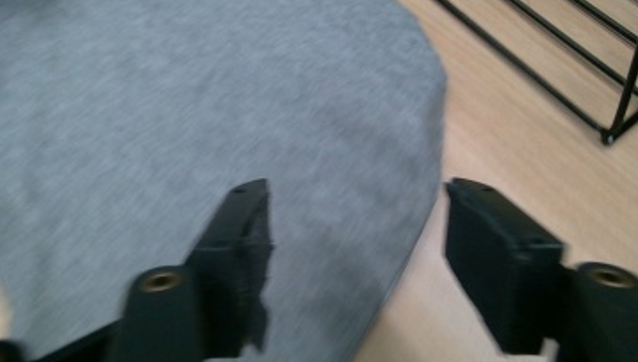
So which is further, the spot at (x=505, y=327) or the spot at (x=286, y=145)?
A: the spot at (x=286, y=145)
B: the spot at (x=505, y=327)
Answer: A
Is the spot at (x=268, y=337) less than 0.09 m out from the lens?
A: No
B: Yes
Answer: A
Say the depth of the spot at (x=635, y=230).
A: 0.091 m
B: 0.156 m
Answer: B
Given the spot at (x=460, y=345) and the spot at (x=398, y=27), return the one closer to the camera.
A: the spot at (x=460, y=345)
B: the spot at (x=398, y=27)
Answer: A
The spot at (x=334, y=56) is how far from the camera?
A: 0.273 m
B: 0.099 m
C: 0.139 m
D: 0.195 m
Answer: D
